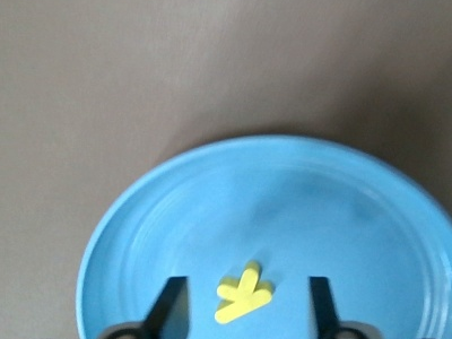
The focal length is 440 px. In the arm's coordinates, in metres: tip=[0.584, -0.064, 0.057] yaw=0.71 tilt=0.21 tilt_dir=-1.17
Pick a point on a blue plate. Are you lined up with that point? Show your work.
Blue plate: at (302, 206)
Spot straight below the gripper: (260, 230)
Offset right in the picture ~ 0.020 m
Offset up in the picture ~ 0.014 m
Picture right, in the arm's axes = (cos(yaw), sin(yaw)) = (cos(0.71), sin(0.71)) = (0.758, 0.652)
Picture up, in the arm's axes = (-sin(yaw), cos(yaw)) = (-0.652, 0.758)
Move = offset right * picture right + offset up * picture up = 0.020 * (0.758, 0.652) + 0.014 * (-0.652, 0.758) = (0.006, 0.024) m
New position = tip + move = (0.584, -0.064) + (0.006, 0.024) = (0.590, -0.040) m
Length of the move = sqrt(0.006**2 + 0.024**2) = 0.025 m
Lined up (within 0.02 m)? 0.025 >= 0.02, so no
